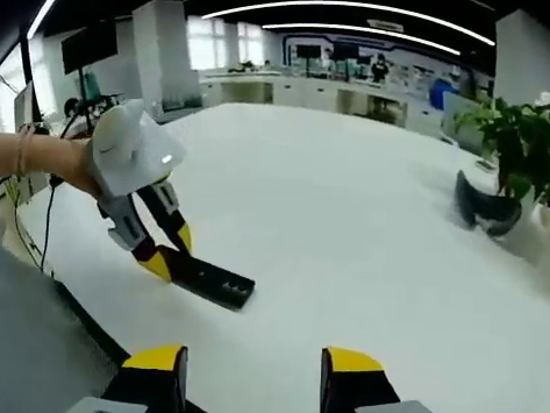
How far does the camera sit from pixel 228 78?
2.684m

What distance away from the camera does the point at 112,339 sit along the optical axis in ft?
0.655

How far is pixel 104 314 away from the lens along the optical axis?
0.221m

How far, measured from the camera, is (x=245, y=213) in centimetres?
39.7

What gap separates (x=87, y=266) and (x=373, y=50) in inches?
207.68

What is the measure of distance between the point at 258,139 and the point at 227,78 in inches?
96.87

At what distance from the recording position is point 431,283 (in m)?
0.278

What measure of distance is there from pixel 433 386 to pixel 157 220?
1.221 ft

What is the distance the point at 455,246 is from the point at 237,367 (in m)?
0.388

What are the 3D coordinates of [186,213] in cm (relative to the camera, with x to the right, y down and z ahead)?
(-14.8, 1.0, 39.4)

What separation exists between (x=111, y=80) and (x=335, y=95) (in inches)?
131.67

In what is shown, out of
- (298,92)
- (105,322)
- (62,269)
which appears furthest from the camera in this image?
(298,92)

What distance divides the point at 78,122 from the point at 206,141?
1.930m

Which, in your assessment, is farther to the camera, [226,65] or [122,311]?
[226,65]

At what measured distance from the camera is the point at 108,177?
0.172m

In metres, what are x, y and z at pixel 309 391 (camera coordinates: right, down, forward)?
(0.036, 0.164, 0.174)

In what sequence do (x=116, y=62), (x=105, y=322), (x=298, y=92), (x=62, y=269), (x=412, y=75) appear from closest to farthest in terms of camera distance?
1. (x=105, y=322)
2. (x=62, y=269)
3. (x=298, y=92)
4. (x=116, y=62)
5. (x=412, y=75)

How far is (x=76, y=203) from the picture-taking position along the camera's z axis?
42.9 centimetres

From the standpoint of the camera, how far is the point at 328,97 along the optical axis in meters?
2.350

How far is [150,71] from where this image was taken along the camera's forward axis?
285.9 centimetres

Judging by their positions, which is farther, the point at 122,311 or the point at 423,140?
the point at 423,140

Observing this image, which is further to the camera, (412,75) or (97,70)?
(412,75)

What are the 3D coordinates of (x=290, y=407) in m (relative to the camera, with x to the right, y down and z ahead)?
(0.018, 0.172, 0.160)
